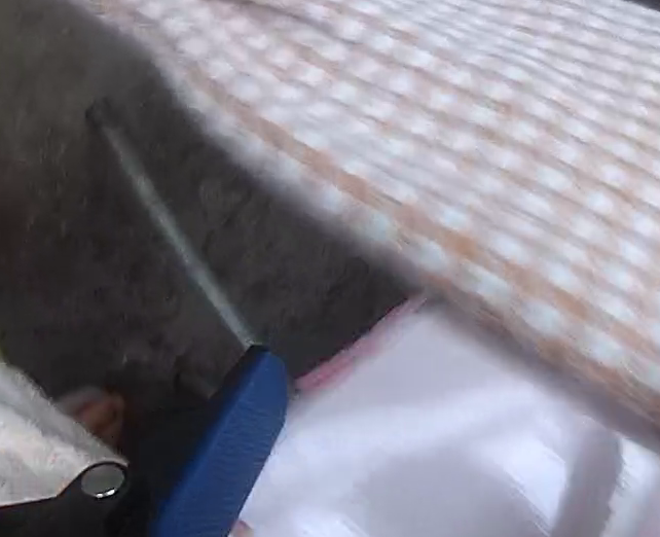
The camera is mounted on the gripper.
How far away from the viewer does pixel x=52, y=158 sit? It's roughly 456 mm from the lens.
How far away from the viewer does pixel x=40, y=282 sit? It's roughly 514 mm from the lens.
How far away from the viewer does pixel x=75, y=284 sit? It's roughly 543 mm from the lens.
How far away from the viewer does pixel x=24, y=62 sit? It's roughly 394 mm from the lens.
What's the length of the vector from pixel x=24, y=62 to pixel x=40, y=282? Roughly 195 mm in a straight line.
